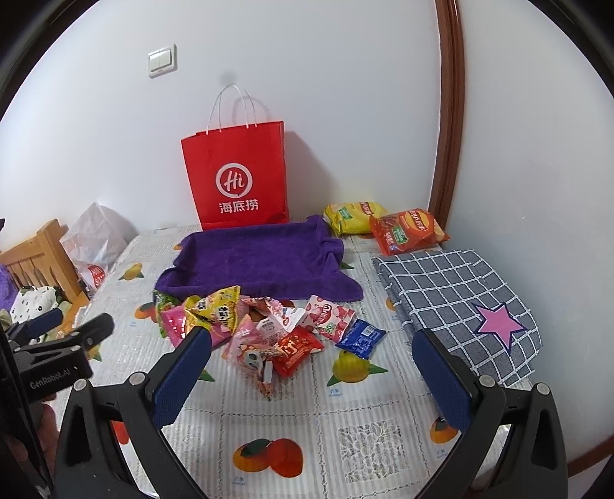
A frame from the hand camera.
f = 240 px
**Question:** Can you tell how far the surface at 189,124 is from the camera?
1: 27.8 centimeters
2: 48.7 centimeters
3: 15.9 centimeters
**Answer:** 2

**Question:** Is the surface at 169,277 or the surface at 451,170 the nearer one?
1: the surface at 169,277
2: the surface at 451,170
**Answer:** 1

**Question:** Which is further into the scene, the surface at 229,435 or the surface at 201,221?
1: the surface at 229,435
2: the surface at 201,221
**Answer:** 2

**Question:** How far away does the surface at 286,209 sit from the point where this was shot?
1: 32.7 centimeters
2: 56.3 centimeters
**Answer:** 2

**Question:** Compute the norm of the vector from the surface at 229,435 to the surface at 451,170.
1: 21.5 centimeters
2: 80.2 centimeters
3: 33.3 centimeters
4: 51.7 centimeters
**Answer:** 2

**Question:** Camera distance of the surface at 158,141?
1: 49.5 centimeters
2: 220.5 centimeters
3: 104.5 centimeters
**Answer:** 1

